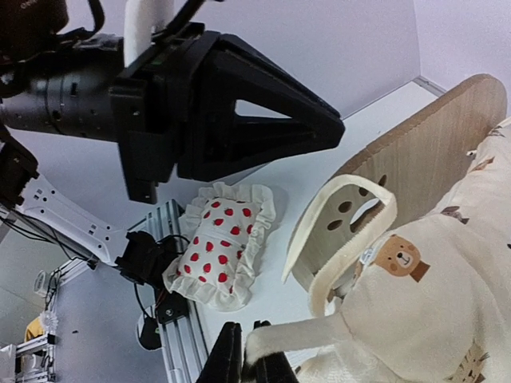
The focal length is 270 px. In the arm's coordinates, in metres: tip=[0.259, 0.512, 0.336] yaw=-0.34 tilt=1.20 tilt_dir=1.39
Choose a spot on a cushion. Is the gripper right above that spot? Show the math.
Cushion: at (226, 223)
Spot straight below the gripper: (337, 365)
Offset right in the picture ≈ -0.157 m
Offset up in the picture ≈ 0.265 m
Picture right, in the arm's axes = (cos(yaw), sin(yaw)) = (cos(-0.34), sin(-0.34)) = (0.943, -0.333)
Picture up, in the arm's axes = (-sin(yaw), cos(yaw)) = (0.333, 0.943)
Move = offset right × picture right + offset up × picture up = -0.157 × (0.943, -0.333) + 0.265 × (0.333, 0.943) = (-0.060, 0.302) m
Goal = tip + move = (0.259, 0.512) + (-0.060, 0.302) = (0.199, 0.814) m
Length of the move = √((-0.060)² + 0.302²) = 0.308 m
Lined up (within 0.02 m)? 0.308 ≥ 0.02, so no
